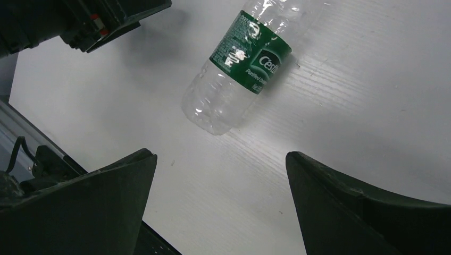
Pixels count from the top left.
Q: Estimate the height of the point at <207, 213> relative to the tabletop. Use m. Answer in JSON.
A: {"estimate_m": 0.000}
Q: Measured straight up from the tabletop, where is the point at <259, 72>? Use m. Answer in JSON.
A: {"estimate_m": 0.054}
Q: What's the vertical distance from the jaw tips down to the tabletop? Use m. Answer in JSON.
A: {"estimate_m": 0.133}
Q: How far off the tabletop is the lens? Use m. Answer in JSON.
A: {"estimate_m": 0.268}
